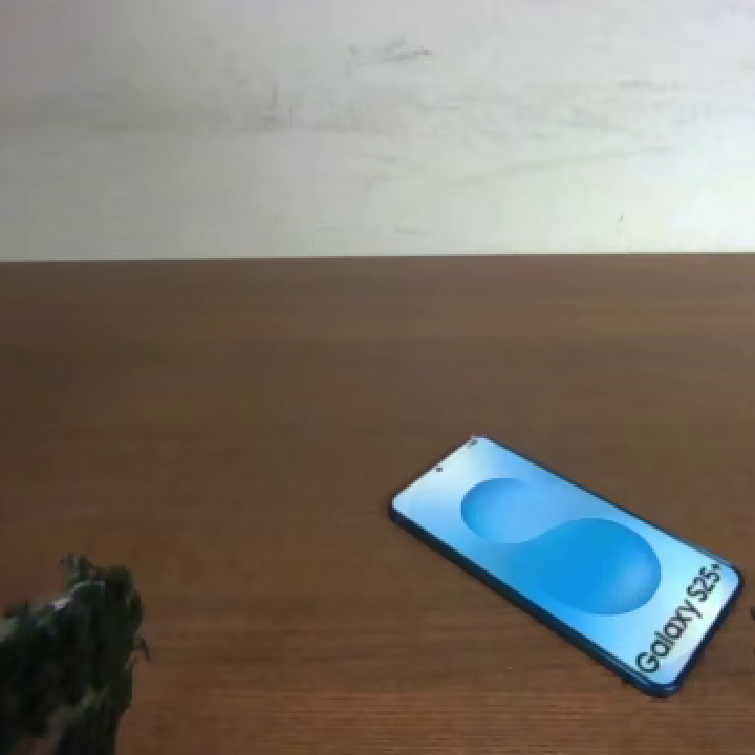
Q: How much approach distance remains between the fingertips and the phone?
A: 16.3 cm
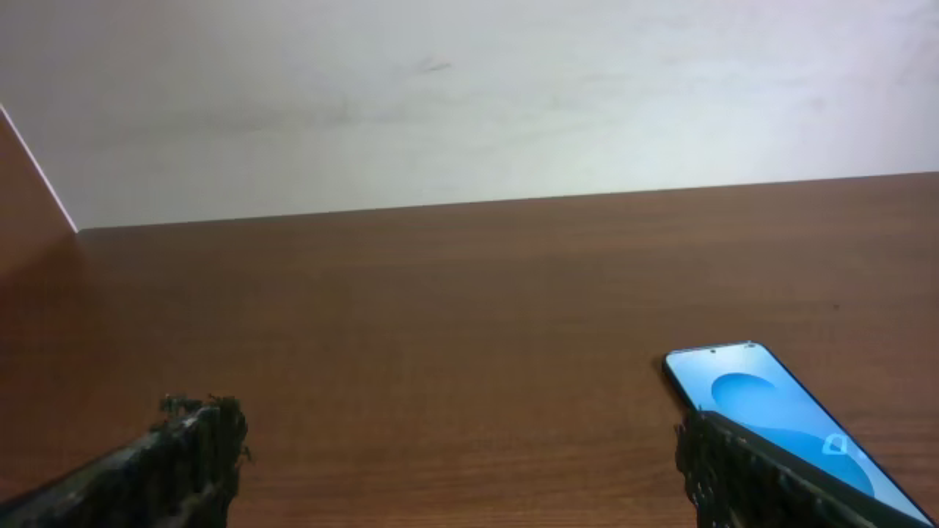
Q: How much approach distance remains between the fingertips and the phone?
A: 17.9 cm
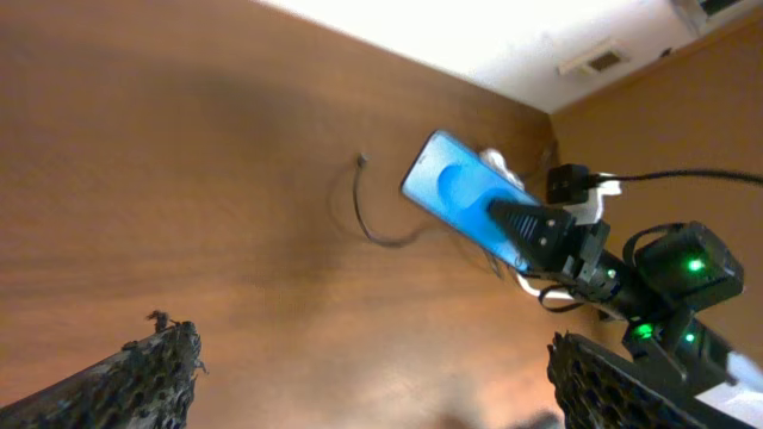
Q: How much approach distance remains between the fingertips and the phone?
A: 27.9 cm
